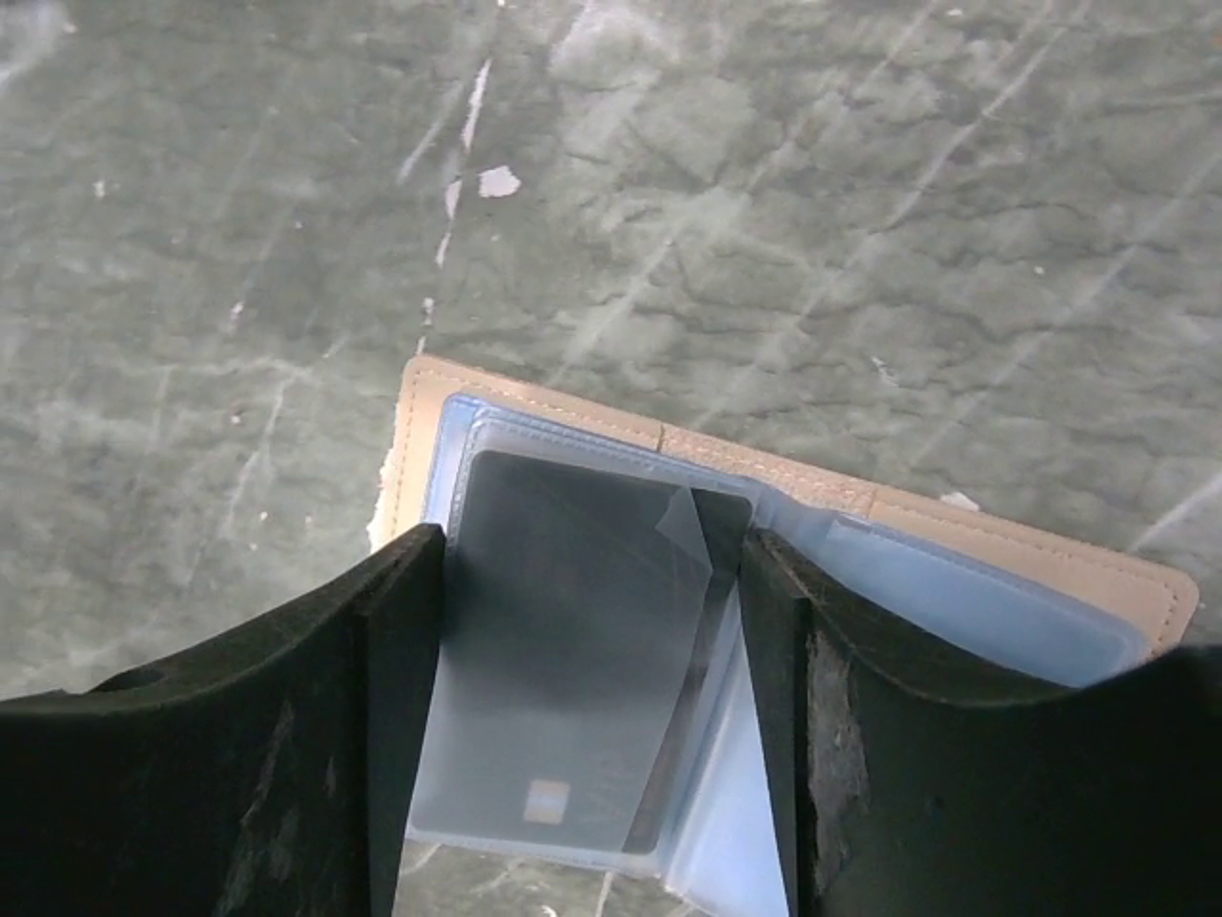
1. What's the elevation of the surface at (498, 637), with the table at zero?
It's 23 mm up.
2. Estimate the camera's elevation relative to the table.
It's 149 mm up.
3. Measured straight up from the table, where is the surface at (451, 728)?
Its height is 27 mm.
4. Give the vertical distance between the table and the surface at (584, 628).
It's 18 mm up.
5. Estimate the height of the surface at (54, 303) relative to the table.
It's 0 mm up.
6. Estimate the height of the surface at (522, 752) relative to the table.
Its height is 21 mm.
